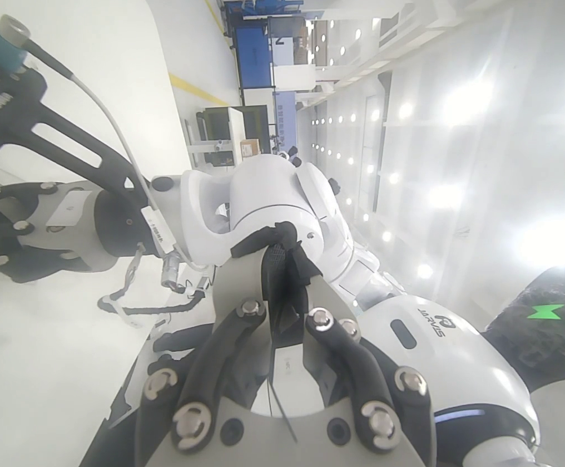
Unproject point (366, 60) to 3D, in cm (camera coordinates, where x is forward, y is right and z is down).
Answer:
(603.7, 196.5, -392.5)

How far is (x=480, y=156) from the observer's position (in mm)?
4070

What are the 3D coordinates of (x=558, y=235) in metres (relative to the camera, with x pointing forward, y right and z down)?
(3.151, 3.664, 0.042)

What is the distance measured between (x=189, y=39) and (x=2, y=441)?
4.065 meters

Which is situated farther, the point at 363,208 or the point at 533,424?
the point at 363,208

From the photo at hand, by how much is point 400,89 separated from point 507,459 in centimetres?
667.7

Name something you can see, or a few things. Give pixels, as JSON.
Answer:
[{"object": "zip tie", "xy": [274, 390]}]

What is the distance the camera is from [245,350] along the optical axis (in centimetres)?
7.7

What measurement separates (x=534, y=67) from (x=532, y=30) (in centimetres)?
46.3

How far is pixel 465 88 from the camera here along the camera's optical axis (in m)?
4.263

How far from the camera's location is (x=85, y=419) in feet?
1.010

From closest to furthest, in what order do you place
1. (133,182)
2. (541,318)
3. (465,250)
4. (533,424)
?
(133,182) → (533,424) → (541,318) → (465,250)

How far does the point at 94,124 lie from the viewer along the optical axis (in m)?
0.409

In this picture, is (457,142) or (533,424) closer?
(533,424)

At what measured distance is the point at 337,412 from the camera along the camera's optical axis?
0.060m

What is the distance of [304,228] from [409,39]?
21.008 feet

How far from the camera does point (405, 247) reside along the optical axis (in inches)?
224.17

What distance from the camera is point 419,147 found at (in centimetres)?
519.8
